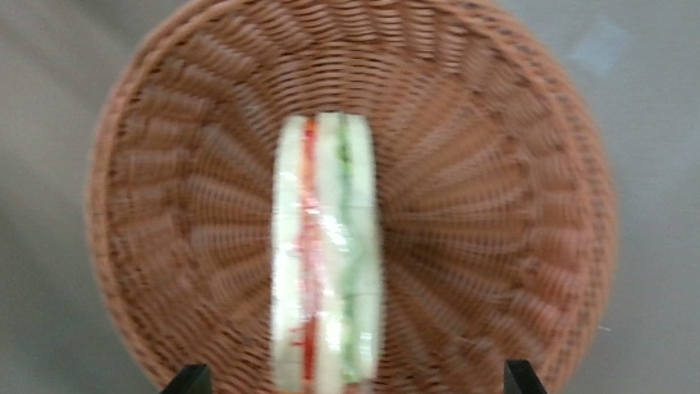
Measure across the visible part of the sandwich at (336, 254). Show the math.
True span ≈ 5.1 cm
Edges: (272, 253), (380, 255)
Span in the image = √((380 − 272)² + (255 − 253)²) = 108 px
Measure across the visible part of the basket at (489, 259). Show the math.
True span ≈ 28.3 cm
Edges: (152, 381), (543, 52)
Span in the image = √((543 − 152)² + (381 − 52)²) = 511 px
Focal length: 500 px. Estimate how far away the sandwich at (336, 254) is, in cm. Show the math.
Distance from the camera = focal length × true span / span in the image = 500 × 5.1 / 108 = 23.6 cm
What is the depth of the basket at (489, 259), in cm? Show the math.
Distance from the camera = focal length × true span / span in the image = 500 × 28.3 / 511 = 27.7 cm
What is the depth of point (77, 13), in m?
0.316
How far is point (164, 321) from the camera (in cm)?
30.3
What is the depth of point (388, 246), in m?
0.308
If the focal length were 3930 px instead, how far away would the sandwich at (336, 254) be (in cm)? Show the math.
Distance from the camera = focal length × true span / span in the image = 3930 × 5.1 / 108 = 185.6 cm
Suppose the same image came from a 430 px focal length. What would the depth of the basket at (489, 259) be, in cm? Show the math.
Distance from the camera = focal length × true span / span in the image = 430 × 28.3 / 511 = 23.8 cm
